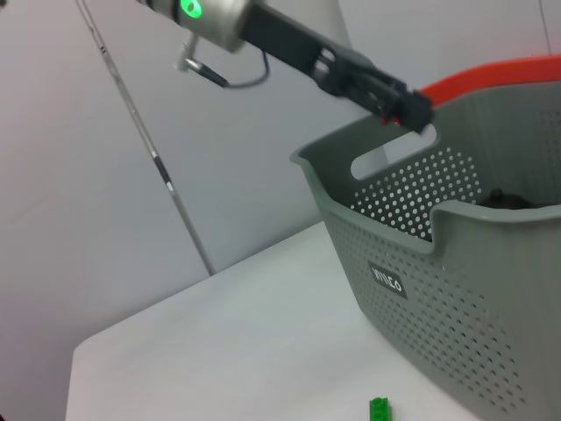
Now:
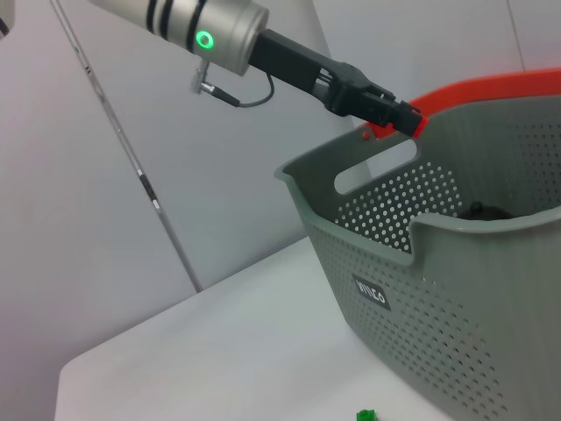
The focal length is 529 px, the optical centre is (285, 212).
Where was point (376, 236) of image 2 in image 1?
[392, 222]
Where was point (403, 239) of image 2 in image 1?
[420, 226]
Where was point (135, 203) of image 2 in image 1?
[149, 186]
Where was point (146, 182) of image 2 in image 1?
[161, 165]
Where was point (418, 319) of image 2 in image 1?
[436, 308]
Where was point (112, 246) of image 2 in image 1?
[126, 228]
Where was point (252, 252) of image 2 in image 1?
[266, 236]
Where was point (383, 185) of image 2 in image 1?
[401, 171]
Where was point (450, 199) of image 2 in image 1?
[469, 186]
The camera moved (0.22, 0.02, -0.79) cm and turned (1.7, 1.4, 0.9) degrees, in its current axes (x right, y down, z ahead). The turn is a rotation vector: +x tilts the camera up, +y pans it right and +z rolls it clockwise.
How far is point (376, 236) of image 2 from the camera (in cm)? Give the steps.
Match in image 1: (392, 222)
Lens distortion: small
Without the rotation = (392, 222) rotated by (-1.7, -1.4, -0.9) degrees = (379, 236)
Disparity in x = 379 - 376 = 3 px, too small to triangulate
Estimated depth ≈ 62.3 cm
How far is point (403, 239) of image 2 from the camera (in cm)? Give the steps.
Match in image 1: (420, 226)
Lens distortion: small
Without the rotation = (420, 226) rotated by (-1.7, -1.4, -0.9) degrees = (407, 240)
Disparity in x = 407 - 403 = 4 px, too small to triangulate
Estimated depth ≈ 63.4 cm
